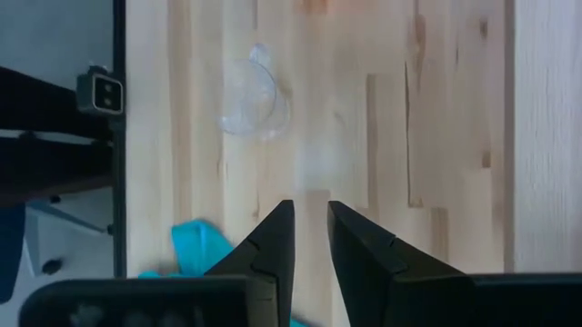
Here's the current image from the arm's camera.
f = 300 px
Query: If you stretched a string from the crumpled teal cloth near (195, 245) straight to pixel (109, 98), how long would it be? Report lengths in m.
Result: About 0.215 meters
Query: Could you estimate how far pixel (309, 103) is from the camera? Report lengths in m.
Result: About 0.358 meters
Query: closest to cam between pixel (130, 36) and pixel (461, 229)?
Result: Pixel (461, 229)
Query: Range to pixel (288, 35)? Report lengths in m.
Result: About 0.363 meters
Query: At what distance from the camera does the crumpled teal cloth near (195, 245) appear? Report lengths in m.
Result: About 0.374 meters
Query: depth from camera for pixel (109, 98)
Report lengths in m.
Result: About 0.370 meters
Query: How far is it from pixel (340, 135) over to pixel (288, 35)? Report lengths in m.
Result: About 0.139 meters
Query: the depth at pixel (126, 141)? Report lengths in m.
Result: About 0.401 meters
